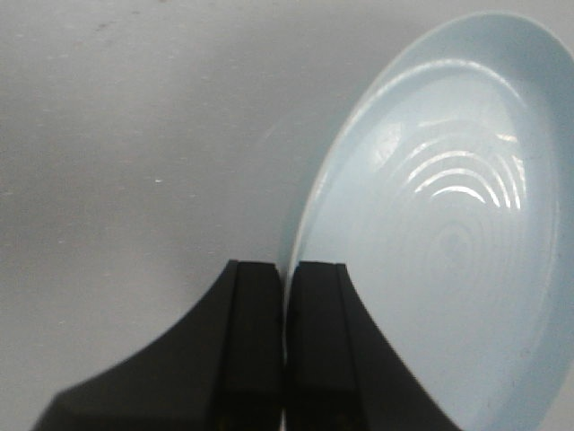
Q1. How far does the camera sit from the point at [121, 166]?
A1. around 17.8 centimeters

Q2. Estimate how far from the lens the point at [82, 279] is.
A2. around 17.7 centimeters

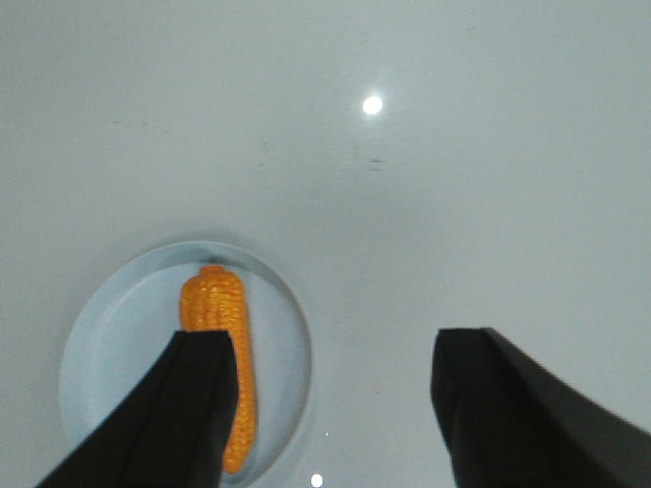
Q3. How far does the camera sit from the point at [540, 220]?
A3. around 37.3 centimeters

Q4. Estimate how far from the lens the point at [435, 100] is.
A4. around 40.3 centimeters

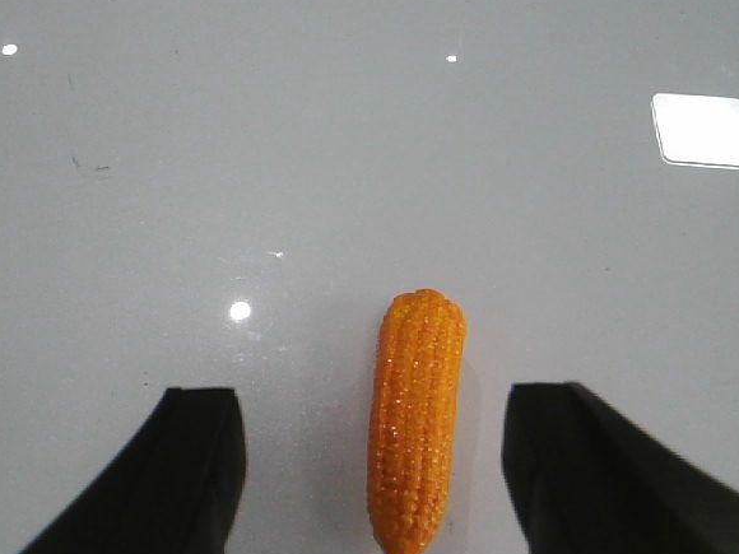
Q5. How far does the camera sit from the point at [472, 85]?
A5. around 49.3 centimeters

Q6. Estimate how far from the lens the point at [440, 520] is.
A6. around 29.5 centimeters

